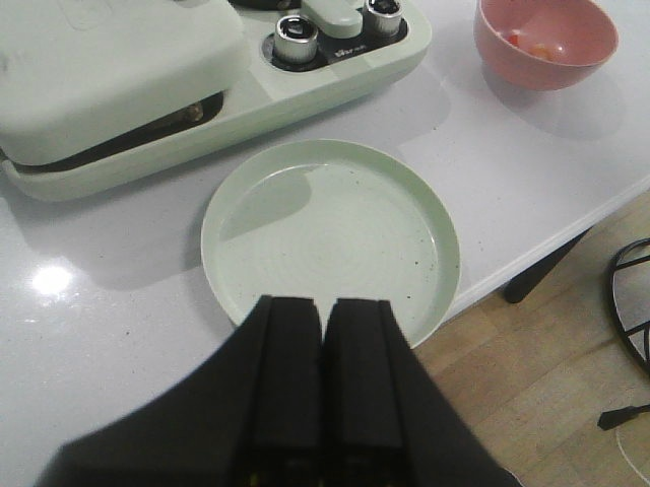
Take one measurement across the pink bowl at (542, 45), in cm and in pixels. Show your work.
Actual size ≈ 12.8 cm
Edges: (476, 45), (616, 45)
Size in the image = 616 − 476 = 140 px
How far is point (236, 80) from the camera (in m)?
0.338
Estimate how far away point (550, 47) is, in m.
0.518
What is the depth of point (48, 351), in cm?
30.8
